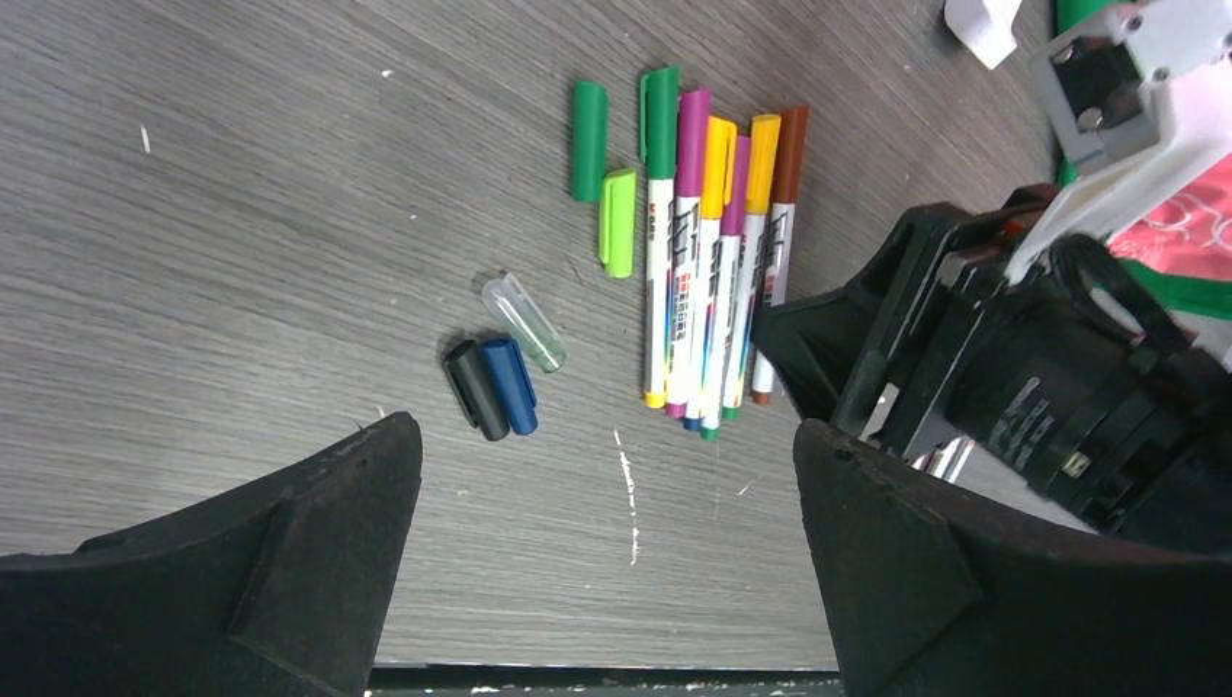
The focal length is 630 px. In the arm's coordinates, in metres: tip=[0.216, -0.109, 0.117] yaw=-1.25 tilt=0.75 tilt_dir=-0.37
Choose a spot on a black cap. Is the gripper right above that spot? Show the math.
Black cap: at (468, 373)
Where the gripper would land: (465, 323)
Gap right in the picture ≈ -0.003 m
Gap up in the picture ≈ -0.017 m
Picture right, in the arm's axes = (cos(yaw), sin(yaw)) = (cos(-1.25), sin(-1.25)) = (0.315, -0.949)
Picture up, in the arm's axes = (-sin(yaw), cos(yaw)) = (0.949, 0.315)
Move = gap right × picture right + gap up × picture up = -0.003 × (0.315, -0.949) + (-0.017) × (0.949, 0.315) = (-0.017, -0.003) m
Goal = tip + move = (0.216, -0.109) + (-0.017, -0.003) = (0.199, -0.112) m
Distance to move = √((-0.017)² + (-0.003)²) = 0.017 m
Lined up (within 0.02 m)? 0.017 < 0.02, so yes
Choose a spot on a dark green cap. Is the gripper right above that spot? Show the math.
Dark green cap: at (660, 80)
Where the gripper would land: (465, 323)
Gap right in the picture ≈ 0.075 m
Gap up in the picture ≈ 0.087 m
Picture right, in the arm's axes = (cos(yaw), sin(yaw)) = (cos(-1.25), sin(-1.25)) = (0.315, -0.949)
Picture up, in the arm's axes = (-sin(yaw), cos(yaw)) = (0.949, 0.315)
Move = gap right × picture right + gap up × picture up = 0.075 × (0.315, -0.949) + 0.087 × (0.949, 0.315) = (0.106, -0.044) m
Goal = tip + move = (0.216, -0.109) + (0.106, -0.044) = (0.322, -0.153) m
Distance to move = √(0.106² + (-0.044)²) = 0.115 m
Lined up (within 0.02 m)? 0.115 ≥ 0.02, so no
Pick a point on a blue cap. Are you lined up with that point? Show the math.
Blue cap: at (501, 355)
Where the gripper would land: (465, 323)
Gap right in the picture ≈ 0.010 m
Gap up in the picture ≈ -0.012 m
Picture right, in the arm's axes = (cos(yaw), sin(yaw)) = (cos(-1.25), sin(-1.25)) = (0.315, -0.949)
Picture up, in the arm's axes = (-sin(yaw), cos(yaw)) = (0.949, 0.315)
Move = gap right × picture right + gap up × picture up = 0.010 × (0.315, -0.949) + (-0.012) × (0.949, 0.315) = (-0.008, -0.013) m
Goal = tip + move = (0.216, -0.109) + (-0.008, -0.013) = (0.208, -0.122) m
Distance to move = √((-0.008)² + (-0.013)²) = 0.015 m
Lined up (within 0.02 m)? 0.015 < 0.02, so yes
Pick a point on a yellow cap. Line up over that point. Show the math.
Yellow cap: at (767, 122)
Where the gripper would land: (465, 323)
Gap right in the picture ≈ 0.130 m
Gap up in the picture ≈ 0.073 m
Picture right, in the arm's axes = (cos(yaw), sin(yaw)) = (cos(-1.25), sin(-1.25)) = (0.315, -0.949)
Picture up, in the arm's axes = (-sin(yaw), cos(yaw)) = (0.949, 0.315)
Move = gap right × picture right + gap up × picture up = 0.130 × (0.315, -0.949) + 0.073 × (0.949, 0.315) = (0.110, -0.100) m
Goal = tip + move = (0.216, -0.109) + (0.110, -0.100) = (0.326, -0.209) m
Distance to move = √(0.110² + (-0.100)²) = 0.149 m
Lined up before the move (within 0.02 m)? 0.149 ≥ 0.02, so no
